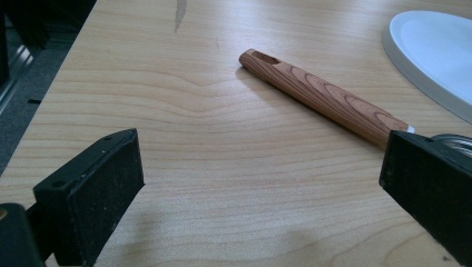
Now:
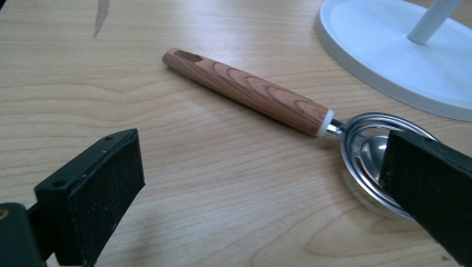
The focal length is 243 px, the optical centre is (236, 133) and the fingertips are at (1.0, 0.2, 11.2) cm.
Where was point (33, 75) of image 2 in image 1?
[124, 61]
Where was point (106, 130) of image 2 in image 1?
[187, 119]
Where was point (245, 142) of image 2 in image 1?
[318, 148]
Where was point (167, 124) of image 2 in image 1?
[243, 120]
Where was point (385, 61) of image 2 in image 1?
[462, 83]
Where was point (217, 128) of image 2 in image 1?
[291, 130]
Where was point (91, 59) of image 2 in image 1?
[173, 52]
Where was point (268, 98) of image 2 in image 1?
[347, 107]
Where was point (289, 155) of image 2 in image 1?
[363, 166]
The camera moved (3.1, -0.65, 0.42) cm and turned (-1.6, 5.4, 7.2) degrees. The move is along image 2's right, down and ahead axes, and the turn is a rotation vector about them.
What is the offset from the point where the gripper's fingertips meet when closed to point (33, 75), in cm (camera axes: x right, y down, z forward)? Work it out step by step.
In image 1: (124, 61)
Lens distortion: small
With the camera's turn undone = (124, 61) rotated by (1.6, -5.4, -7.2) degrees = (85, 67)
Parallax in x = 85 - 33 = 52 px
Pixels from centre = 85 - 236 = -151 px
Depth = (focal length * move right - pixels from centre * move ahead) / parallax = (243 * 3.1 - (-151) * 0.42) / 52 = (753.3 - (-63.42)) / 52 = 816.72 / 52 = 15.7 cm
Right of the camera = (x - centre x) * depth / focal length = (33 - 236) * 15.7 / 243 = -13.1 cm
Down from the camera = (y - centre y) * depth / focal length = (75 - 133) * 15.7 / 243 = -3.7 cm
Offset = (right, down, depth) - fingertips = (-13.1, -3.7, 15.7) - (1.0, 0.2, 11.2) = (-14.1, -3.9, 4.5) cm
Between the fingers? no
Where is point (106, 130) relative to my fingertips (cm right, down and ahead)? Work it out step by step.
In image 1: (187, 119)
Lens distortion: small
With the camera's turn undone = (187, 119) rotated by (1.6, -5.4, -7.2) degrees = (161, 120)
Parallax in x = 161 - 106 = 55 px
Pixels from centre = 161 - 236 = -75 px
Depth = (focal length * move right - pixels from centre * move ahead) / parallax = (243 * 3.1 - (-75) * 0.42) / 55 = (753.3 - (-31.5)) / 55 = 784.8 / 55 = 14.3 cm
Right of the camera = (x - centre x) * depth / focal length = (106 - 236) * 14.3 / 243 = -7.7 cm
Down from the camera = (y - centre y) * depth / focal length = (130 - 133) * 14.3 / 243 = -0.2 cm
Offset = (right, down, depth) - fingertips = (-7.7, -0.2, 14.3) - (1.0, 0.2, 11.2) = (-8.7, -0.4, 3.1) cm
Between the fingers? no
